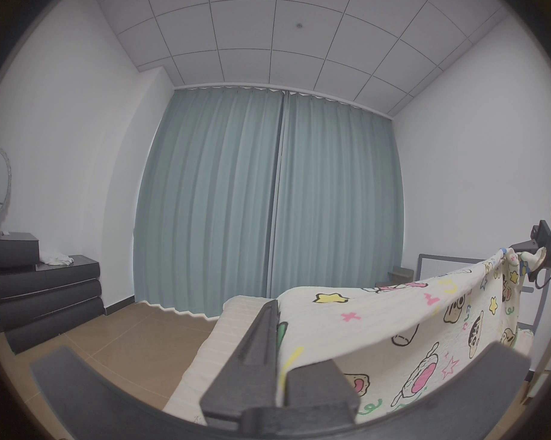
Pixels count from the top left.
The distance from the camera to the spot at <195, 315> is 1.45 m.
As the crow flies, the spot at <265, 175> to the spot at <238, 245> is 0.78 m.
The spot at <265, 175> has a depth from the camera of 1.62 m.
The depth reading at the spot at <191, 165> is 1.57 m.
